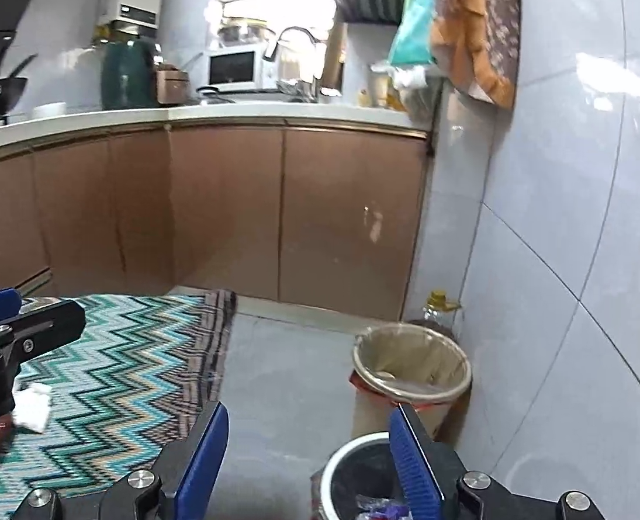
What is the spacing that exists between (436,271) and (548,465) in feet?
2.35

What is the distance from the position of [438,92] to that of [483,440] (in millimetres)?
821

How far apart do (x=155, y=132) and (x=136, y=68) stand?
1.133ft

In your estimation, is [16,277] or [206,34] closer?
[16,277]

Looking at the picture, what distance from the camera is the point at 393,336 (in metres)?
0.87

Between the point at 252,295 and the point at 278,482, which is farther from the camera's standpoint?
the point at 252,295

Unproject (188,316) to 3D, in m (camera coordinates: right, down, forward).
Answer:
(-0.186, 0.076, 0.484)

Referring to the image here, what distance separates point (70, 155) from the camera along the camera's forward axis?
76.4 cm

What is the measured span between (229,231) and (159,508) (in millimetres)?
1263

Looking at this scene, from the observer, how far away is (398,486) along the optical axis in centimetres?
56.9

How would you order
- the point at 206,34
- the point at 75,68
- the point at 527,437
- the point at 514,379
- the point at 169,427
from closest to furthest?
1. the point at 169,427
2. the point at 527,437
3. the point at 514,379
4. the point at 75,68
5. the point at 206,34

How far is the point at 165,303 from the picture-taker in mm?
510

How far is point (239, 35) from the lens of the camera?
5.116 ft

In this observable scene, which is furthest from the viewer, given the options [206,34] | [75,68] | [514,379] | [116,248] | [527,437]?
[206,34]

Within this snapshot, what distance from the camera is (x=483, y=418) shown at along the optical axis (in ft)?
1.91

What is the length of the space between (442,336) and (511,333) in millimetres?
299

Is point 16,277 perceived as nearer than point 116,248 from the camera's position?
Yes

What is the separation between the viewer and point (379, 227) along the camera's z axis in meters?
1.16

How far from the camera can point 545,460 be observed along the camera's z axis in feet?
1.05

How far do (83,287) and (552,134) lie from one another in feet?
3.80

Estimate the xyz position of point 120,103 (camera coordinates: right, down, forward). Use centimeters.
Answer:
(-76.8, -65.3, 117.3)

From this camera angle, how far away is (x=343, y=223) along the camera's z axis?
1182 millimetres

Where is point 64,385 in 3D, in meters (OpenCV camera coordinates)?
(-0.304, 0.136, 0.329)
